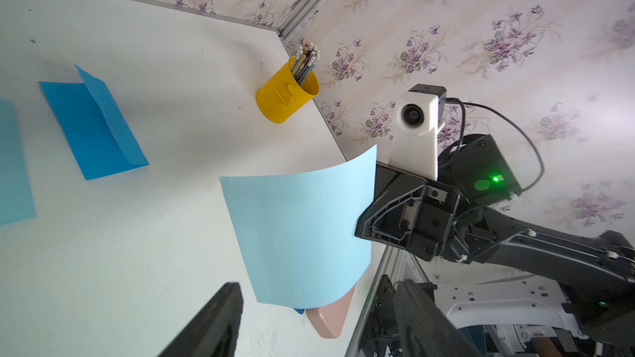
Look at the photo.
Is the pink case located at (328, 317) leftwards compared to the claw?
nope
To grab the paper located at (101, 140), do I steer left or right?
Looks like left.
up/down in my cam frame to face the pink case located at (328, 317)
Down from the camera's view.
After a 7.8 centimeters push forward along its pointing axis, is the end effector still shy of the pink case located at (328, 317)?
yep
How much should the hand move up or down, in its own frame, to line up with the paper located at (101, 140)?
Go 2.7 centimeters down.
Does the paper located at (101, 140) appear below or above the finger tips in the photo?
In the photo, the paper located at (101, 140) is above the finger tips.
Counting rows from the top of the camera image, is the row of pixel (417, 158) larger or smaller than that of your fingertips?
The row number is smaller for pixel (417, 158).
